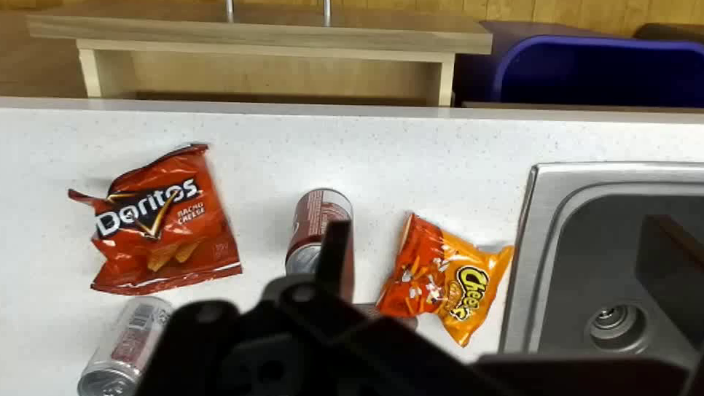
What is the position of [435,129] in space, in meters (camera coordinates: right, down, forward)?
(0.079, -0.065, 0.497)

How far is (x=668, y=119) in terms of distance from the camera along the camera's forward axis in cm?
50.3

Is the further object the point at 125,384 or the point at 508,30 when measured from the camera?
the point at 508,30

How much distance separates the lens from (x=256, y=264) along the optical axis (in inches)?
22.17

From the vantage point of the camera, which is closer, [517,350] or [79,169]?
[79,169]

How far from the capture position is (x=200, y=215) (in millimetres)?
505

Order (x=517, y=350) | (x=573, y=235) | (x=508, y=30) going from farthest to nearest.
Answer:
(x=508, y=30) → (x=517, y=350) → (x=573, y=235)

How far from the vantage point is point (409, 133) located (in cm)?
49.8

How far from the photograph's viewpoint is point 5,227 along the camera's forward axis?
54.3 centimetres

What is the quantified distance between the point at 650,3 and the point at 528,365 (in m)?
1.438

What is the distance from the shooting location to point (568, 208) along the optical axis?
0.534m

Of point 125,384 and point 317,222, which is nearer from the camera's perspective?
point 317,222

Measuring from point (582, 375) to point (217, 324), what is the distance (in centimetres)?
6.9

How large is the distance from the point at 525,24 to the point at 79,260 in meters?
0.997

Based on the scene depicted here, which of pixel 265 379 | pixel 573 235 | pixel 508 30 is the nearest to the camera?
pixel 265 379

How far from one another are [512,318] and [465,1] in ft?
2.943

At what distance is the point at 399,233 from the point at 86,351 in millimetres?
367

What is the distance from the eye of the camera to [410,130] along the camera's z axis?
0.497 metres

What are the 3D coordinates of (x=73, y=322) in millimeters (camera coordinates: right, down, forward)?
(-292, 131, 595)

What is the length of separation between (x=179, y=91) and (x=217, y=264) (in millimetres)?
223

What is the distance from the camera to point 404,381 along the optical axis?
0.082 meters

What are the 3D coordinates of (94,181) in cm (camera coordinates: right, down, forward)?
(-24.0, -1.6, 52.2)

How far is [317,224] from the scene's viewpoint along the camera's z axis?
17.95 inches
